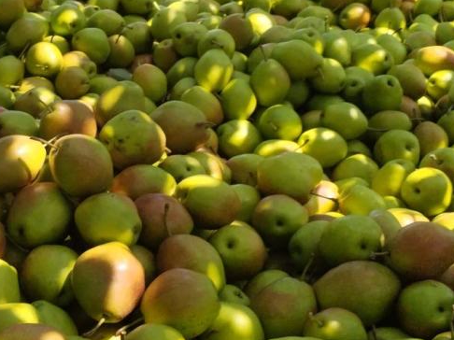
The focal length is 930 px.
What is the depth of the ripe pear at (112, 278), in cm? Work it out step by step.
Opposite edges: (109, 242), (110, 323)
Physical size ≈ 7.6 cm
Size in pixels = √((110 − 109)² + (323 − 242)²) = 81 px
Distance from the camera = focal length × physical size / size in pixels = 930 × 7.6 / 81 = 87.3 cm
